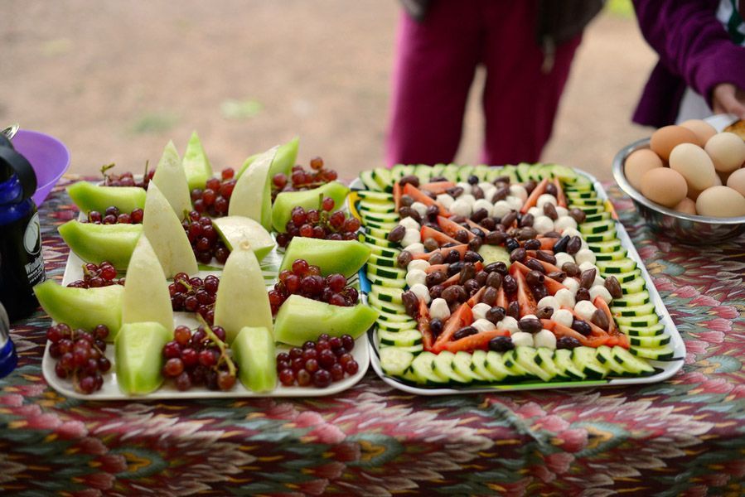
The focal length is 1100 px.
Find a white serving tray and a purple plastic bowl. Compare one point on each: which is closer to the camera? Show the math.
White serving tray: at (495, 387), depth ≈ 123.3 cm
Purple plastic bowl: at (42, 159), depth ≈ 149.1 cm
Comparison: 123.3 < 149.1
Closer: white serving tray
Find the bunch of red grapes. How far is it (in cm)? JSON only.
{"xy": [312, 287], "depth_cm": 130.8}
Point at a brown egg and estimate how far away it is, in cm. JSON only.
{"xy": [670, 139], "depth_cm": 150.6}
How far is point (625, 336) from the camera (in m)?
1.293
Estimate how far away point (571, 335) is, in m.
1.284
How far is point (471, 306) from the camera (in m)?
1.328
